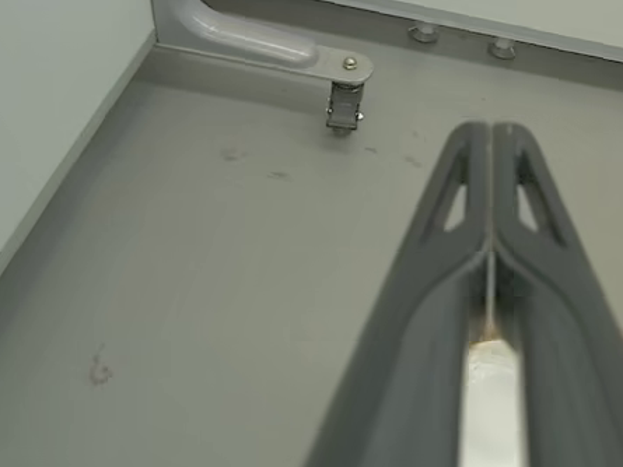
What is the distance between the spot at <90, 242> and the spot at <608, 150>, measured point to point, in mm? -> Roughly 535 millimetres
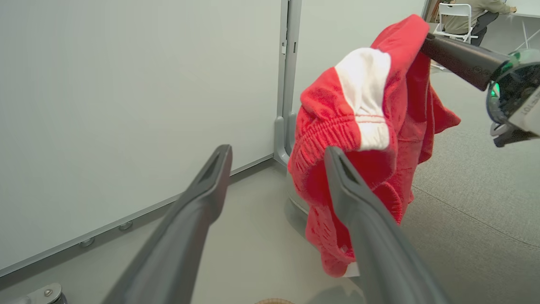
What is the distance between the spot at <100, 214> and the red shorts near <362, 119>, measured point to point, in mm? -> Roughly 719 millimetres
